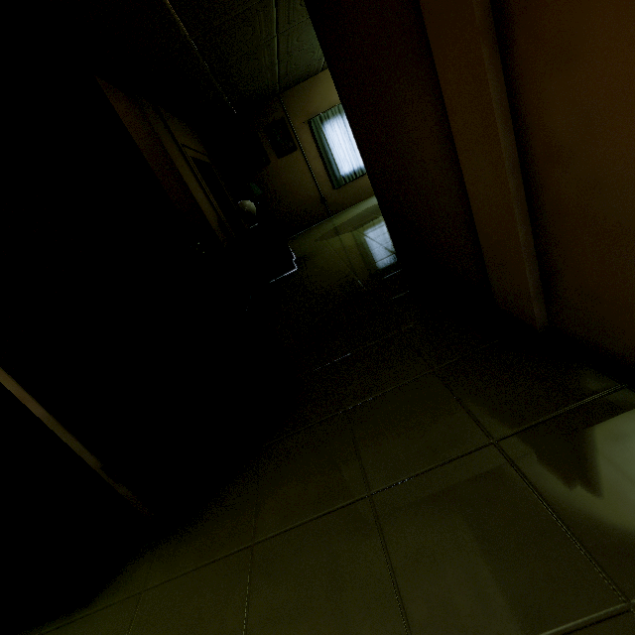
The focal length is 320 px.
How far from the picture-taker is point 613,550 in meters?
0.79

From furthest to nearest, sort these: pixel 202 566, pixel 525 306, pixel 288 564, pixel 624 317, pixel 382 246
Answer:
pixel 382 246 → pixel 525 306 → pixel 202 566 → pixel 288 564 → pixel 624 317

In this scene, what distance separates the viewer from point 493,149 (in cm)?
116

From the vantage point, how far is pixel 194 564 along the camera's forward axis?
4.20ft

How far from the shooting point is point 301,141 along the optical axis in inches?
286

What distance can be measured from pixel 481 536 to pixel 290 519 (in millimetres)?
695

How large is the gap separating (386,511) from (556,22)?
152 centimetres

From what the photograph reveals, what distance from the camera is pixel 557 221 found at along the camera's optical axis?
1103 mm

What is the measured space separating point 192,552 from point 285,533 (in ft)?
1.45

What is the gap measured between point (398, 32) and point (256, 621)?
2.43 metres

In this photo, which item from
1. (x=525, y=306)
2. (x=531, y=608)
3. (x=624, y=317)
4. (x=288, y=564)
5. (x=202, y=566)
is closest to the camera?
(x=531, y=608)

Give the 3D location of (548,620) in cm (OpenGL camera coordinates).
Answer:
(54, -71, -74)

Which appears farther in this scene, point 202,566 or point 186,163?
point 186,163

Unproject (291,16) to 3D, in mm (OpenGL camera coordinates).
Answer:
(-325, 3723, -3926)

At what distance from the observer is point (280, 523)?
4.16 feet

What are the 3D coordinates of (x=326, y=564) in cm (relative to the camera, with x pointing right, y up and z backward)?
(3, -83, -106)

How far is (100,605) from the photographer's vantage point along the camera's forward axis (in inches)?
51.5

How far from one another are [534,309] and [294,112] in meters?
7.39

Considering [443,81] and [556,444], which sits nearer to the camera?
[556,444]

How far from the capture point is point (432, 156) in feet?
5.67

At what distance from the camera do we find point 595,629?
702mm

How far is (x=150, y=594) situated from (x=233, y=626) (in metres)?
0.46

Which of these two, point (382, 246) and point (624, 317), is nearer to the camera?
point (624, 317)
